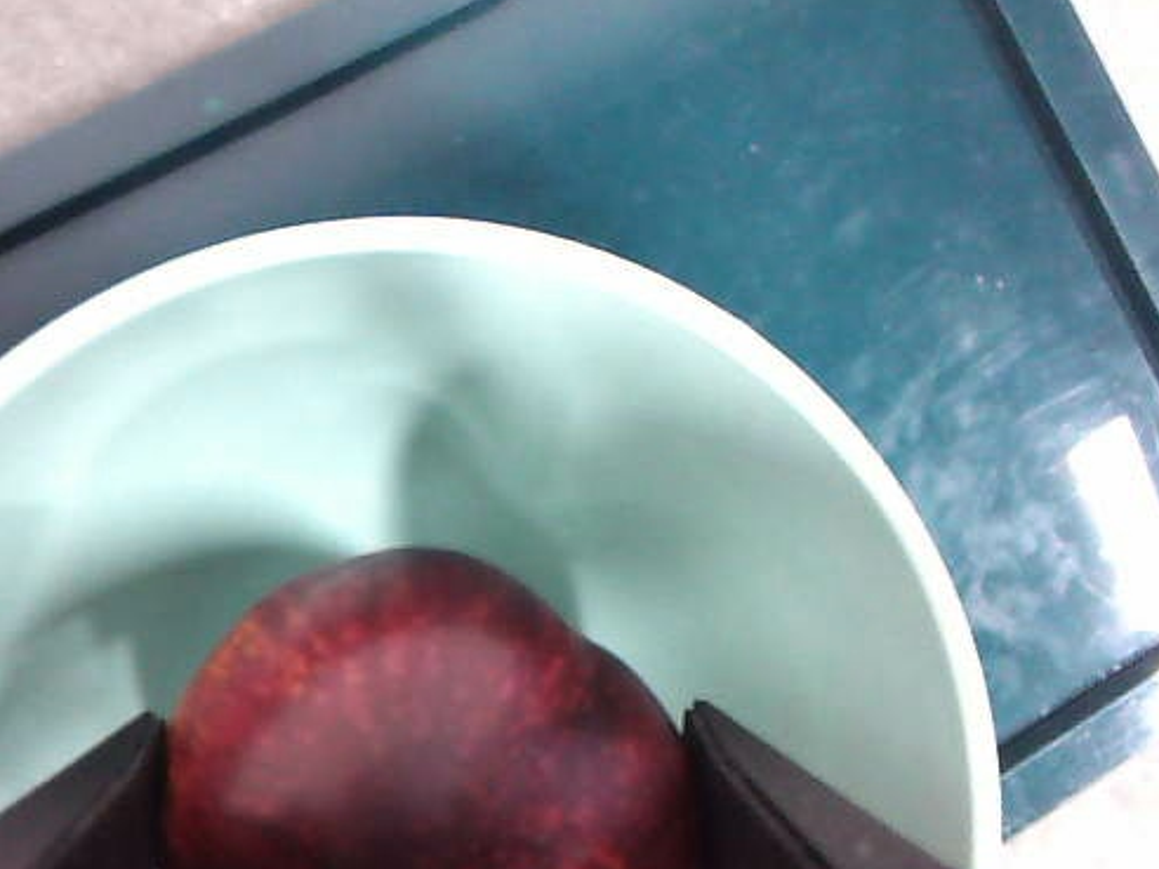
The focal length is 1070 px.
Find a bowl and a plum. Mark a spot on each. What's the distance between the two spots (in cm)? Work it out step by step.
Bowl: at (837, 507), depth ≈ 11.6 cm
Plum: at (432, 799), depth ≈ 9.5 cm
Gap across the image ≈ 5.1 cm
Depth gap = 11.6 - 9.5 = 2.1 cm
Total distance = sqrt(gap across the image^2 + depth gap^2) = sqrt(5.1^2 + 2.1^2) = 5.5 cm
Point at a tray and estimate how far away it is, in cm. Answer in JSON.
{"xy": [837, 175], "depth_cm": 17.1}
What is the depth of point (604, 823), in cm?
9.8
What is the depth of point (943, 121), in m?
0.173
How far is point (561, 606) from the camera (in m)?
0.161
